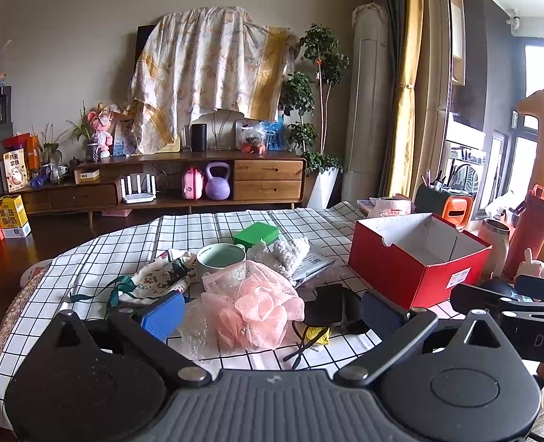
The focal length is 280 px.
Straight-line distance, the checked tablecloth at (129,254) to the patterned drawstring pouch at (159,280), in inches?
5.8 inches
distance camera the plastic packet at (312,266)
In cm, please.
47.6 centimeters
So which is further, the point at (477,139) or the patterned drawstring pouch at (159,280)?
the point at (477,139)
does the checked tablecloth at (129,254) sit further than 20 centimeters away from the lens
yes
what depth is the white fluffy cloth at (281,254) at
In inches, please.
18.3 inches
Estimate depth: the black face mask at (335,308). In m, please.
0.381 meters
